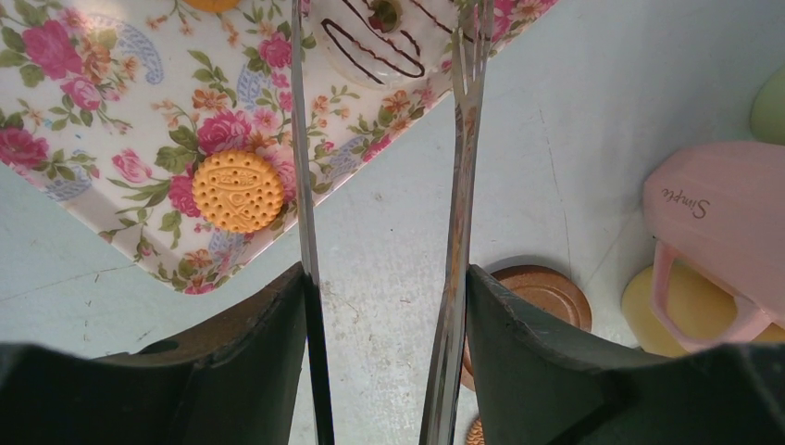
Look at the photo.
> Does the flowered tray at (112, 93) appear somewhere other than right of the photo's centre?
yes
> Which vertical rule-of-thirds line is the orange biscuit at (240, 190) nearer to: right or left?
left
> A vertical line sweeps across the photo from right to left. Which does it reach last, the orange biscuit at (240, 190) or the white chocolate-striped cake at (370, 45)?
the orange biscuit
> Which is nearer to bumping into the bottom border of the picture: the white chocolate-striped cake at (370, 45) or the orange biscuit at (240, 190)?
the orange biscuit
